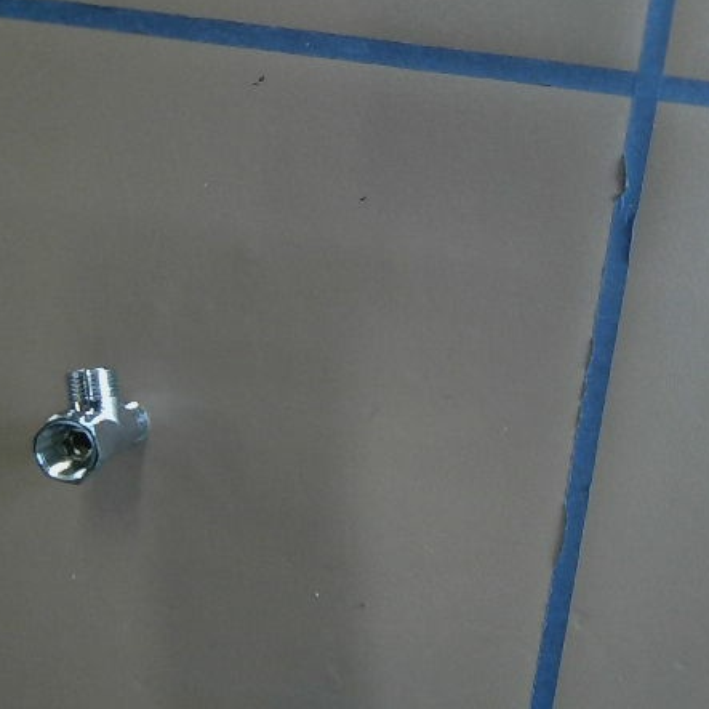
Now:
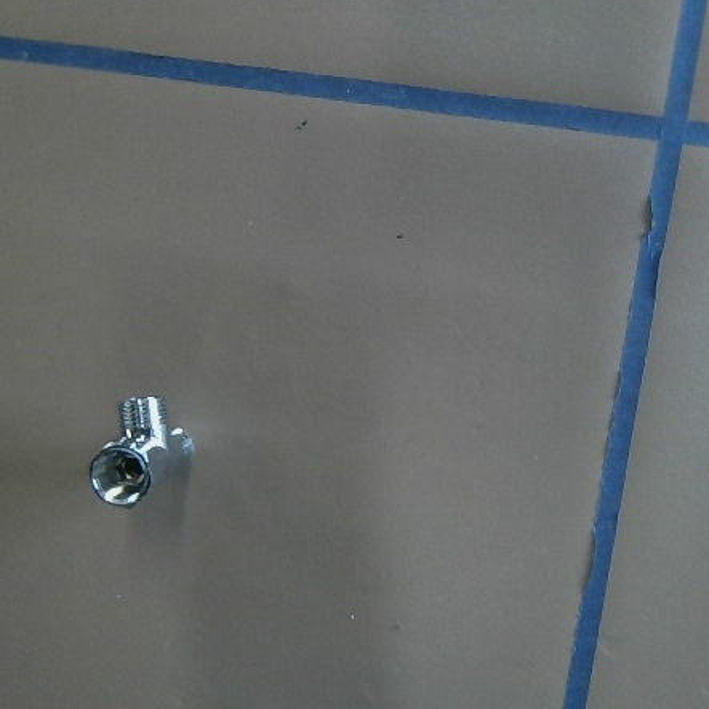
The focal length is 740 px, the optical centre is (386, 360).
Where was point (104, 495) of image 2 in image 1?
[49, 470]
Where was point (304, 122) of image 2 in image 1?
[262, 77]
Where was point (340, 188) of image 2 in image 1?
[300, 147]
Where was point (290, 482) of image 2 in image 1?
[251, 456]
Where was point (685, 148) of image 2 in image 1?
[660, 104]
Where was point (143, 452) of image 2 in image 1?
[90, 425]
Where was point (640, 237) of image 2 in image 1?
[614, 199]
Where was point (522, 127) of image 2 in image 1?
[490, 82]
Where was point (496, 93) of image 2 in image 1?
[464, 47]
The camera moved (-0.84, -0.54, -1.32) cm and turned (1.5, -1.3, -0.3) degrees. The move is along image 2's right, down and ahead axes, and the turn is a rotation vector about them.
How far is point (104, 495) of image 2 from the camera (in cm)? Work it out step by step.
In image 1: (49, 470)
Lens distortion: small
Corrected for the turn = (49, 470) rotated by (-1.5, 1.3, 0.3) degrees = (67, 487)
Disparity in x = 67 - 104 = -37 px
Pixels from centre = 67 - 386 = -319 px
Depth = (focal length * move right - pixels from centre * move ahead) / disparity = (740 * (-0.84) - (-319) * (-1.32)) / (-37) = (-621.6 - 421.08) / (-37) = -1042.68 / (-37) = 28.2 cm
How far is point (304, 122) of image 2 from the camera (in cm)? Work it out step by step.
In image 1: (262, 77)
Lens distortion: small
Corrected for the turn = (262, 77) rotated by (-1.5, 1.3, 0.3) degrees = (282, 99)
Disparity in y = 99 - 122 = -23 px
Pixels from centre = 99 - 360 = -261 px
Depth = (focal length * move down - pixels from centre * move ahead) / disparity = (740 * (-0.54) - (-261) * (-1.32)) / (-23) = (-399.6 - 344.52) / (-23) = -744.12 / (-23) = 32.4 cm
